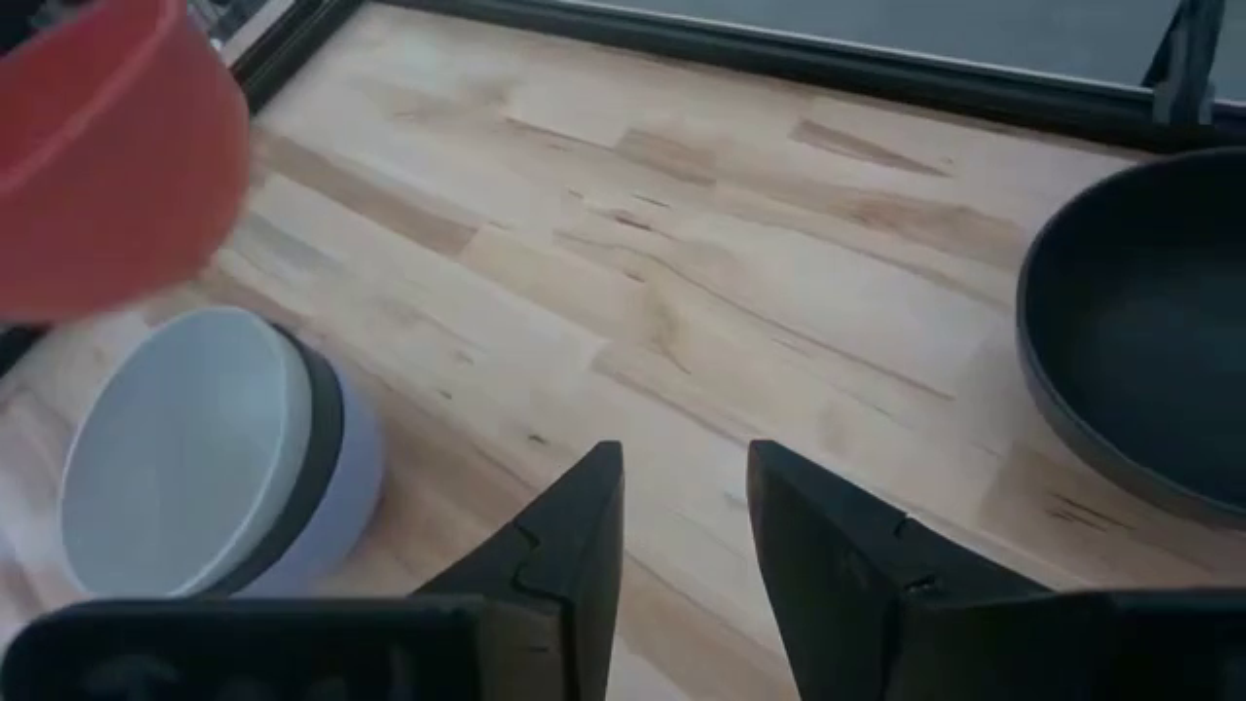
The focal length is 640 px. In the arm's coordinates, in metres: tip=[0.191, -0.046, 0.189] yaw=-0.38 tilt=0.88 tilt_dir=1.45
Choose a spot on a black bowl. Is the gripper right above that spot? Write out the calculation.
Black bowl: pixel (1149, 351)
Going straight down, the gripper lands at: (785, 602)
Error right in the image ~ 0.170 m
Error up in the image ~ 0.097 m
Image right, in the arm's axes = (cos(yaw), sin(yaw)) = (cos(-0.38), sin(-0.38)) = (0.929, -0.371)
Image up, in the arm's axes = (-sin(yaw), cos(yaw)) = (0.371, 0.929)
Move = error right * image right + error up * image up = 0.170 * (0.929, -0.371) + 0.097 * (0.371, 0.929) = (0.194, 0.027) m
Target = tip + move = (0.191, -0.046) + (0.194, 0.027) = (0.385, -0.019) m
Distance to move = sqrt(0.194**2 + 0.027**2) = 0.196 m
Lined up (within 0.02 m)? 0.196 >= 0.02, so no
